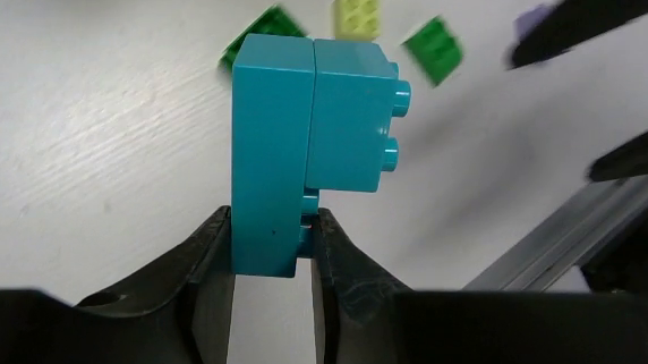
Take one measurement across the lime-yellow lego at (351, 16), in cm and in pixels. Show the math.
Actual size ≈ 3.7 cm
Opposite edges: (332, 16), (380, 16)
Apparent size = 380 − 332 = 48 px
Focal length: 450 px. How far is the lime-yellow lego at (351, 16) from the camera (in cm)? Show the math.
Depth = focal length × actual size ÷ apparent size = 450 × 3.7 ÷ 48 = 34.7 cm
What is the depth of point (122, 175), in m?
0.30
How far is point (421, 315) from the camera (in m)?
0.03
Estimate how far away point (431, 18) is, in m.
0.39
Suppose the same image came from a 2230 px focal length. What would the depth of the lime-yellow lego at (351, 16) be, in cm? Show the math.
Depth = focal length × actual size ÷ apparent size = 2230 × 3.7 ÷ 48 = 171.9 cm
